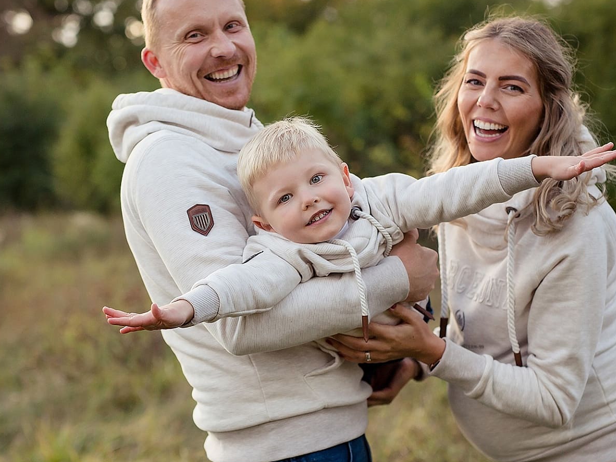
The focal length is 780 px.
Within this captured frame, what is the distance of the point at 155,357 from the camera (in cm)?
611

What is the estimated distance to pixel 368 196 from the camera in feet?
6.82

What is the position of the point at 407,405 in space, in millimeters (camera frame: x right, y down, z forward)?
(624, 1097, 4870)

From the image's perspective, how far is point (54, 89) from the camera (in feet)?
63.7

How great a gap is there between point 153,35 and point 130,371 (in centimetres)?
426

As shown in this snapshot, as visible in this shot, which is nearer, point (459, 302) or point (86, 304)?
point (459, 302)

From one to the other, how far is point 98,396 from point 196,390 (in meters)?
3.77

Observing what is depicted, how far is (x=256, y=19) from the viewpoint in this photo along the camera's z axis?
1076 inches

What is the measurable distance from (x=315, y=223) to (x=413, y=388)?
3.43m

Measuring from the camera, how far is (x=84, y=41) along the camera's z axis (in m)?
30.8

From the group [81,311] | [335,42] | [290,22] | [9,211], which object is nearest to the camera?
[81,311]

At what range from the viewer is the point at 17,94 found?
18.3 m

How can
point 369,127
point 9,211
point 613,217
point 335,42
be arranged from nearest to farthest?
point 613,217 → point 369,127 → point 335,42 → point 9,211

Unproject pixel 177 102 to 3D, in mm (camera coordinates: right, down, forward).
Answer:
(-338, -331, 2043)

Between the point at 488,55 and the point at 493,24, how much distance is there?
0.14 meters

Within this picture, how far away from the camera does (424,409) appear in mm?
4682

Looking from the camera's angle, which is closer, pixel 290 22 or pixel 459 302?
pixel 459 302

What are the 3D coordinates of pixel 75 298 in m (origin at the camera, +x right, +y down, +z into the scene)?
(-2.28, 0.67, 7.70)

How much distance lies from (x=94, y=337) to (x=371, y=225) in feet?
16.2

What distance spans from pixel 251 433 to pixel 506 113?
1086 millimetres

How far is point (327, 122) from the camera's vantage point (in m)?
10.4

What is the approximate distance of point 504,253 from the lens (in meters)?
2.13

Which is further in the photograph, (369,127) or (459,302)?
(369,127)
